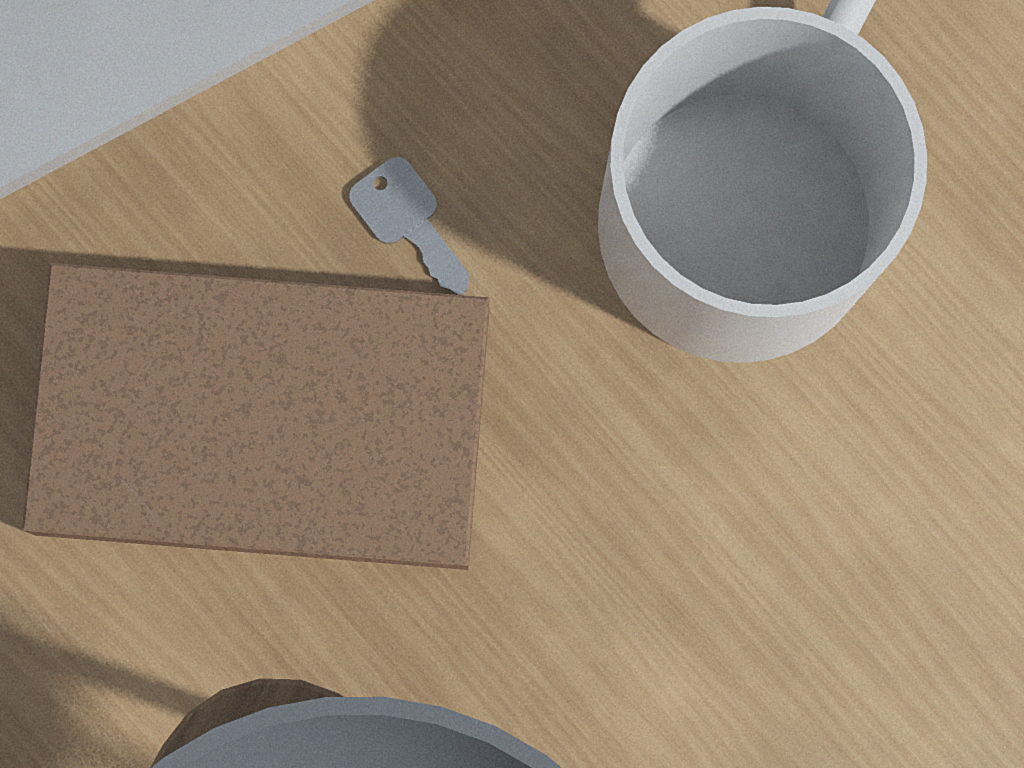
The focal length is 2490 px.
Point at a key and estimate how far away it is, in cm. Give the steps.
Position in the image: (408, 219)
Opposite edges: (371, 172), (463, 292)
Span in the image = sqrt((463 - 371)^2 + (292 - 172)^2) = 151 px
True span ≈ 4.2 cm
Distance = focal length * true span / span in the image = 2490 * 4.2 / 151 = 69.3 cm
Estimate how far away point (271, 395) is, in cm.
65.5
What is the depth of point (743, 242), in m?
0.678
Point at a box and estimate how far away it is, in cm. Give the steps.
Position in the image: (257, 416)
Opposite edges: (35, 398), (479, 433)
Span in the image = sqrt((479 - 35)^2 + (433 - 398)^2) = 445 px
True span ≈ 11.7 cm
Distance = focal length * true span / span in the image = 2490 * 11.7 / 445 = 65.5 cm
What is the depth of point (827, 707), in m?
0.665
